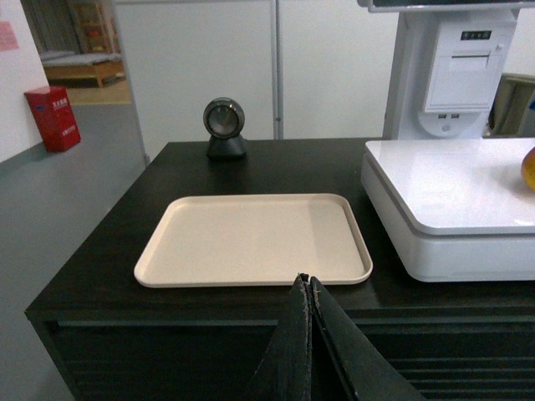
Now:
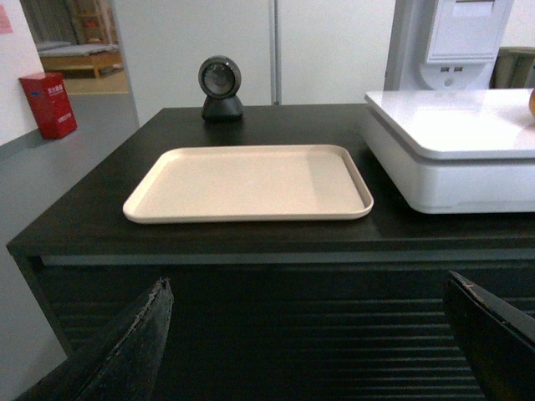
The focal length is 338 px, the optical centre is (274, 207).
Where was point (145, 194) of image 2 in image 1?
[155, 250]
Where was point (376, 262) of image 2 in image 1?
[375, 328]
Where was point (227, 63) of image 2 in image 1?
[231, 106]
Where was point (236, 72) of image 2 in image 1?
[239, 113]
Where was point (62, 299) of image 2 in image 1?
[76, 357]
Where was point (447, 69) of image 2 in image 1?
[444, 116]
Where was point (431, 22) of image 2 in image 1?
[428, 75]
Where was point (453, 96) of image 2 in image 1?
[449, 149]
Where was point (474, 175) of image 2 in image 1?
[467, 248]
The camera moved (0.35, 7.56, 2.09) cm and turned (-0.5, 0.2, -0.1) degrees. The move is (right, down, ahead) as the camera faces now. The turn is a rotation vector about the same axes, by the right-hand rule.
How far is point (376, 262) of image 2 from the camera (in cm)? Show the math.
In image 1: (375, 328)
Lens distortion: small
With the camera's turn undone = (375, 328) rotated by (0.5, -0.2, 0.1) degrees = (373, 325)
Disparity in y = 325 − 262 = 63 px
Pixels from centre = 325 − 207 = 118 px
Depth = (focal length × move down − pixels from centre × move ahead) / disparity = (338 × 7.56 − 118 × 2.09) / 63 = (2555.28 − 246.62) / 63 = 2308.66 / 63 = 36.6 cm
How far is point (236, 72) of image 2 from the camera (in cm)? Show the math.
In image 1: (239, 113)
Lens distortion: small
With the camera's turn undone = (239, 113) rotated by (0.5, -0.2, 0.1) degrees = (238, 110)
Disparity in y = 110 − 72 = 38 px
Pixels from centre = 110 − 207 = -97 px
Depth = (focal length × move down − pixels from centre × move ahead) / disparity = (338 × 7.56 − (-97) × 2.09) / 38 = (2555.28 − (-202.73)) / 38 = 2758.01 / 38 = 72.6 cm
